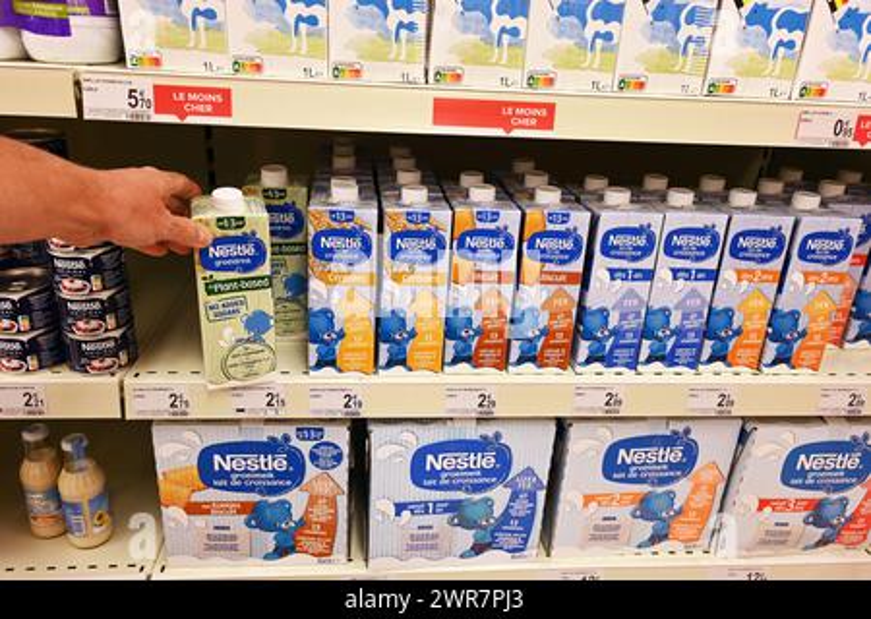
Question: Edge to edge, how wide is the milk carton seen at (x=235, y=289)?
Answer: Roughly 0.08 meters.

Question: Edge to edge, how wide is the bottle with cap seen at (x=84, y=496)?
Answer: Roughly 0.06 meters.

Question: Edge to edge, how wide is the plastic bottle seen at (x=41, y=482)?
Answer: Roughly 0.05 meters.

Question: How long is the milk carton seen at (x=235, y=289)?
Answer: Roughly 0.22 meters.

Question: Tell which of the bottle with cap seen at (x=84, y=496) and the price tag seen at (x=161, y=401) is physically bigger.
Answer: The bottle with cap.

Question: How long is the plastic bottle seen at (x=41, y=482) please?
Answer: Roughly 0.15 meters.

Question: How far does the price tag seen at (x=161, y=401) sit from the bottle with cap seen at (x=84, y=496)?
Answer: Roughly 0.21 meters.

